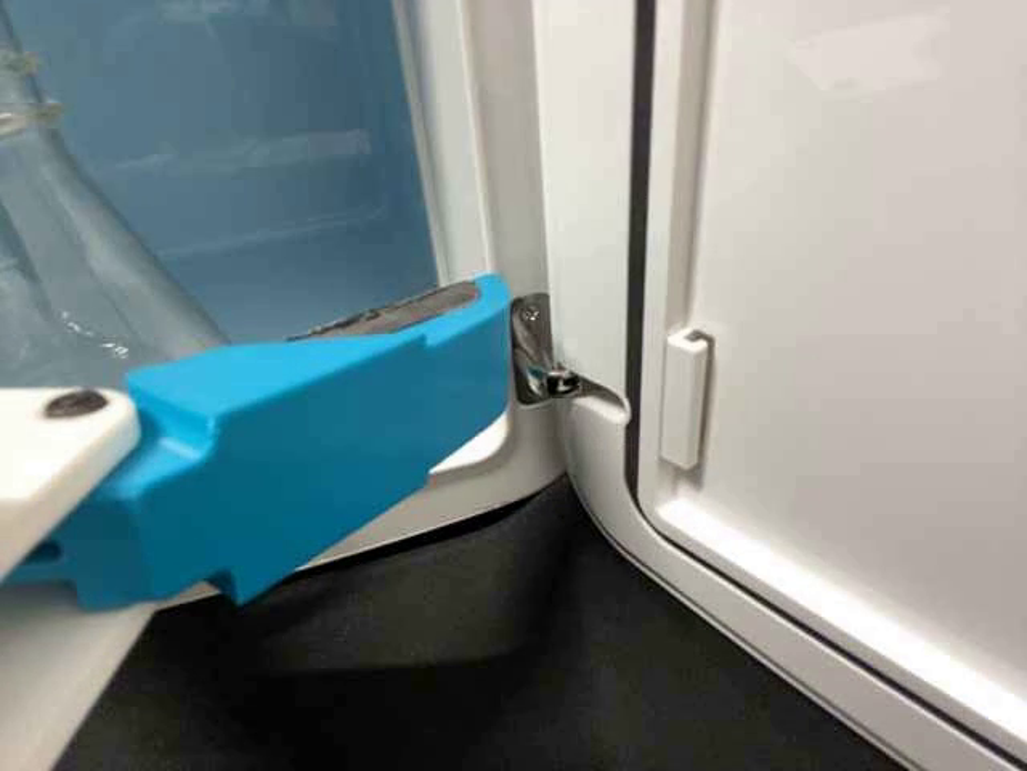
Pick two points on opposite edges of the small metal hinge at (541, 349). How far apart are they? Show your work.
Actual size ≈ 2.8 cm
Edge pixels: (531, 294), (551, 398)
Size in the image = √((551 − 531)² + (398 − 294)²) = 106 px
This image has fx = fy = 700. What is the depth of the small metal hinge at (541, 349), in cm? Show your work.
Distance = focal length × actual size / size in the image = 700 × 2.8 / 106 = 18.5 cm
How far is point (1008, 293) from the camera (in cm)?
10.1
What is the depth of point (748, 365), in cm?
14.2
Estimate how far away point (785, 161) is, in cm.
11.9
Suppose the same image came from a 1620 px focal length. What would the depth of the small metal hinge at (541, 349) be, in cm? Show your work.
Distance = focal length × actual size / size in the image = 1620 × 2.8 / 106 = 42.8 cm
